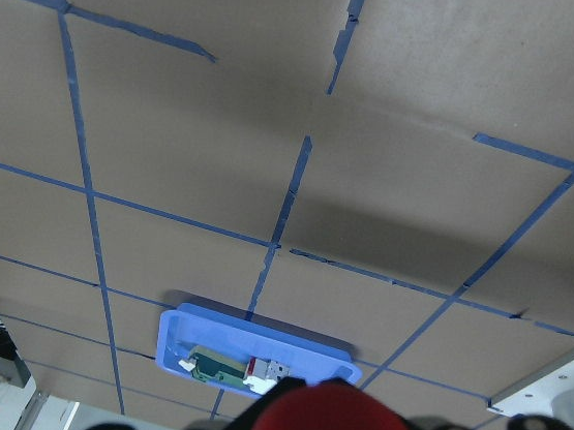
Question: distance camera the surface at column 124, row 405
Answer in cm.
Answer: 123.1 centimeters

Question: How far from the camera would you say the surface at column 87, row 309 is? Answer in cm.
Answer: 84.6 centimeters

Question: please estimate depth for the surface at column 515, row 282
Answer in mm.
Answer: 569 millimeters

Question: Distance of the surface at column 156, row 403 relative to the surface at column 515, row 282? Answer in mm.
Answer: 919 millimeters

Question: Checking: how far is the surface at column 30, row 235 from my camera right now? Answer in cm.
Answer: 69.3 centimeters

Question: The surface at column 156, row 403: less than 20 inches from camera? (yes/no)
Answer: no

